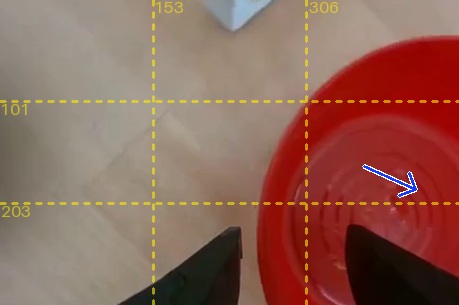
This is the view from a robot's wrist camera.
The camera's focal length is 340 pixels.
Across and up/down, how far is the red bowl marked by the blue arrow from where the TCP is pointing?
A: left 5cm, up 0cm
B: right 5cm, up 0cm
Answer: B: right 5cm, up 0cm
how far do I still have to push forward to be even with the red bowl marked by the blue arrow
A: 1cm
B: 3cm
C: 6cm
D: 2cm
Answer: B: 3cm
